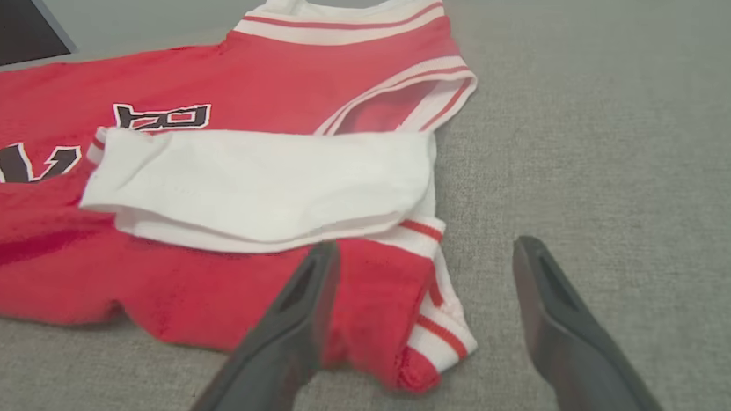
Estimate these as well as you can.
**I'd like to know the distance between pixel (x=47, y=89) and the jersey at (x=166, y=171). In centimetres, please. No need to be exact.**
about 25 cm

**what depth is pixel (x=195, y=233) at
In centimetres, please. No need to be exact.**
about 17 cm

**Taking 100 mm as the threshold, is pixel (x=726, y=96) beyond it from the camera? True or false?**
true

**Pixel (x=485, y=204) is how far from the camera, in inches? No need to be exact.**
about 7 in

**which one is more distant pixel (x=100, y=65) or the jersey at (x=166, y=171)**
pixel (x=100, y=65)

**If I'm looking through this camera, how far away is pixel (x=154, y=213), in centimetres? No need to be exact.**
about 17 cm

